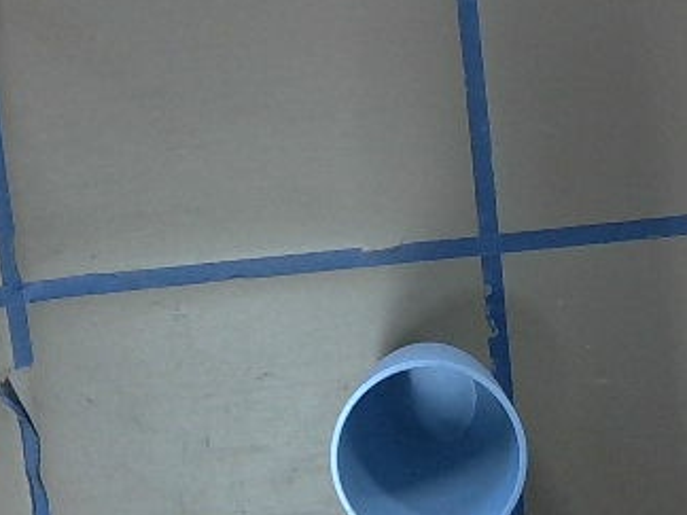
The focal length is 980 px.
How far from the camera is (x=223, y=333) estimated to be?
0.500 metres

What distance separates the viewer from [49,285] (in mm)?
504

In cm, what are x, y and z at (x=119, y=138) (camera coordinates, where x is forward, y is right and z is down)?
(49.4, -11.1, -5.9)

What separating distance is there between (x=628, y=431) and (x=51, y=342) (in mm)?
294

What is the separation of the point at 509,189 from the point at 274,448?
0.176m

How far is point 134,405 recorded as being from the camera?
50.7 cm

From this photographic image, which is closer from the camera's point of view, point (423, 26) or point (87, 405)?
point (423, 26)

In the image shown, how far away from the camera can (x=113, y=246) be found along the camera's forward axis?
1.639 feet

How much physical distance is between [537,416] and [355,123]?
0.173 meters

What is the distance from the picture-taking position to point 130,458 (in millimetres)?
510

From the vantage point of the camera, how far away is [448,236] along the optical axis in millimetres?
485

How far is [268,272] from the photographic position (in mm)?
495

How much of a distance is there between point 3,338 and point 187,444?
0.107m

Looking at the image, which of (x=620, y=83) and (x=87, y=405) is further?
(x=87, y=405)

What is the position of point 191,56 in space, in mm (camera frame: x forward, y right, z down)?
(487, -74, -99)

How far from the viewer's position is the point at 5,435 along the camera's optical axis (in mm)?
514

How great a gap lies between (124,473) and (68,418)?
0.039 meters

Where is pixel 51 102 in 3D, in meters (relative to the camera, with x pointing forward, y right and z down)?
(0.495, -0.144, -0.077)

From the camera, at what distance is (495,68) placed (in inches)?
18.69
